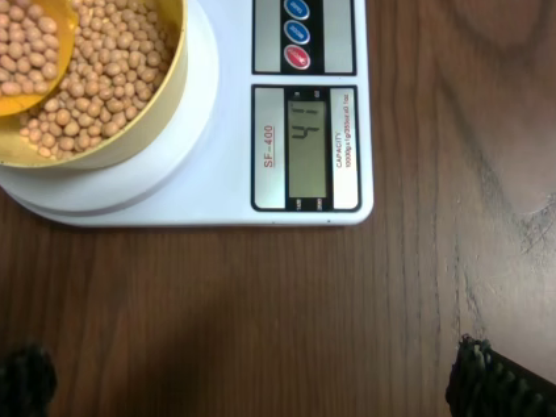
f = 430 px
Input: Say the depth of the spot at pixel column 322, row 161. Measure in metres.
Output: It's about 0.22 m away.
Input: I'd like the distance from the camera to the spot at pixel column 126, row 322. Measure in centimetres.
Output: The depth is 22 cm.
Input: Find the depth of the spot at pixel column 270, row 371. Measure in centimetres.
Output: Somewhere near 21 cm.
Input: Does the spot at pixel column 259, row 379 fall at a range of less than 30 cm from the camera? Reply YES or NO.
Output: YES
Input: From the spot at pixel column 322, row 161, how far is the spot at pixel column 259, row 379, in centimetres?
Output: Looks like 11 cm.
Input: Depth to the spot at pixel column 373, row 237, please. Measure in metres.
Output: Somewhere near 0.22 m.
